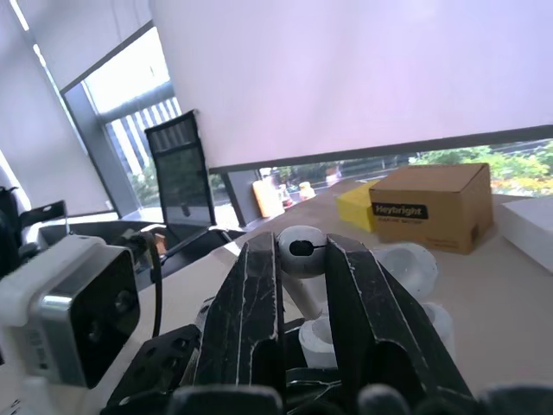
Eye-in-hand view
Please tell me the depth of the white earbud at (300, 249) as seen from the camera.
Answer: approx. 0.096 m
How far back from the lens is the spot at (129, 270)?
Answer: approx. 0.145 m
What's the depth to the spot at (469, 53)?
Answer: approx. 0.665 m
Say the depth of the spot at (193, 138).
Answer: approx. 1.278 m
